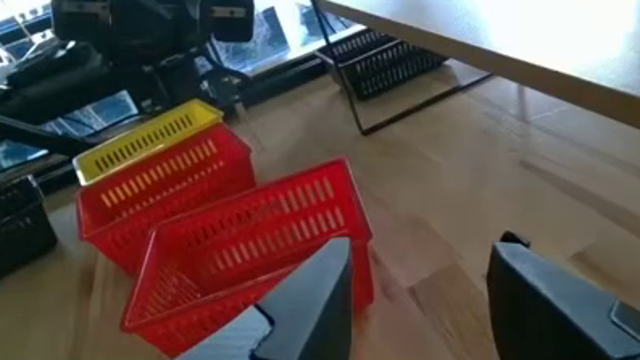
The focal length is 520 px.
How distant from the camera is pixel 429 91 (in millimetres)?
600

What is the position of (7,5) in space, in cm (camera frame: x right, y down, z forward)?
(-149.7, -84.1, 263.6)

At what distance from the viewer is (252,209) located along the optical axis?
0.385m

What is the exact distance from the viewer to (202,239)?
1.302ft

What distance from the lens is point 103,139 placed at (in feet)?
2.395

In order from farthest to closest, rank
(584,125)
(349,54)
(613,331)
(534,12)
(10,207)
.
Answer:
(349,54)
(10,207)
(584,125)
(534,12)
(613,331)

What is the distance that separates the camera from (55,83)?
1.013 metres

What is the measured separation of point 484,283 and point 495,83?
312mm

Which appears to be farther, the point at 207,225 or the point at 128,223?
the point at 128,223

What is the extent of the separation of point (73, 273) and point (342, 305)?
487 mm

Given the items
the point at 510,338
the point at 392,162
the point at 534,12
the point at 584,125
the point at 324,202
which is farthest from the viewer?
the point at 392,162

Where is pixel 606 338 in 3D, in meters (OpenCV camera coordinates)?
(0.036, 0.020, 0.062)

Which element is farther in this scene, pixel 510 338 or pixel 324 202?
pixel 324 202

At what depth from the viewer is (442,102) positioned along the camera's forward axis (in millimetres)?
562

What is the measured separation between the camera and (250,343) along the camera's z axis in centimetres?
6.4

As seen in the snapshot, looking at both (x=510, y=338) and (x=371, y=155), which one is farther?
(x=371, y=155)

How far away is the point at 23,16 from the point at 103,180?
2.612m

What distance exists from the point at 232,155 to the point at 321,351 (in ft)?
1.432

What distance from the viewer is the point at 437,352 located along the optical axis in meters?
0.288

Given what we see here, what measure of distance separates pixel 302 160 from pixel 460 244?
236mm

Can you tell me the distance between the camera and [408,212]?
16.19 inches

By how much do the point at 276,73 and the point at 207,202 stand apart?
38.3 cm

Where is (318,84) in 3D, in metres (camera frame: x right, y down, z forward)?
(-0.001, -0.136, 0.748)
